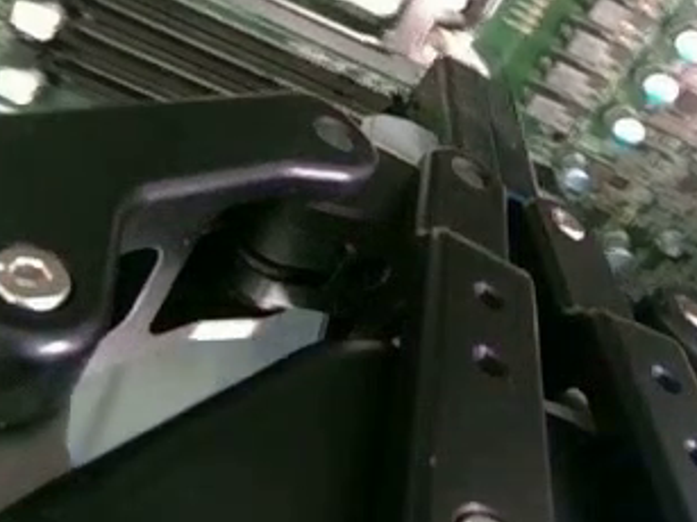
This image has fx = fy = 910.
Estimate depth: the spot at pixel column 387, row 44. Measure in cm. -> 22.8
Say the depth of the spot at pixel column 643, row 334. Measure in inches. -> 3.9
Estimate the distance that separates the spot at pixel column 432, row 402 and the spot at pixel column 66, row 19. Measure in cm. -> 18.1
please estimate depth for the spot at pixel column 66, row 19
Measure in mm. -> 223
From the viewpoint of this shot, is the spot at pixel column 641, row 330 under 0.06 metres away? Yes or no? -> no
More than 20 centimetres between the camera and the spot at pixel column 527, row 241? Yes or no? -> no
